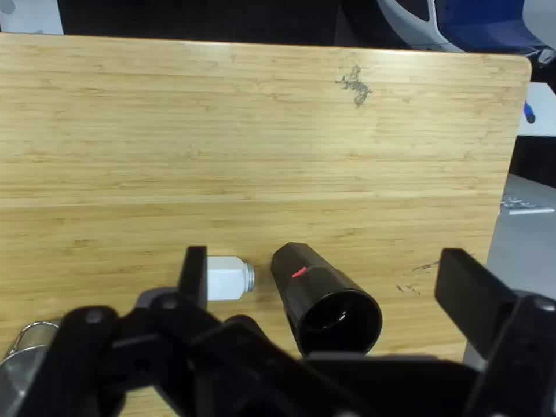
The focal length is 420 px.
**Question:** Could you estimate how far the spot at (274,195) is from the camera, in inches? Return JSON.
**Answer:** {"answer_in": 18.2}

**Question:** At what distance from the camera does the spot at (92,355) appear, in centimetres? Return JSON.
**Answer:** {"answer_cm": 9.0}

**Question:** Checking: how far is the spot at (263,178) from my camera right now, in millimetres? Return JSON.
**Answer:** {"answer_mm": 453}

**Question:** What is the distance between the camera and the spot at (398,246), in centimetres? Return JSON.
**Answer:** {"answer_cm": 53.3}

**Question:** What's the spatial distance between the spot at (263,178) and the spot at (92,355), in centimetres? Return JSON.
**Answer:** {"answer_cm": 36.9}

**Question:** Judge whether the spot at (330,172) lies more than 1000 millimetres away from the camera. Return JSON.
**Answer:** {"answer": false}

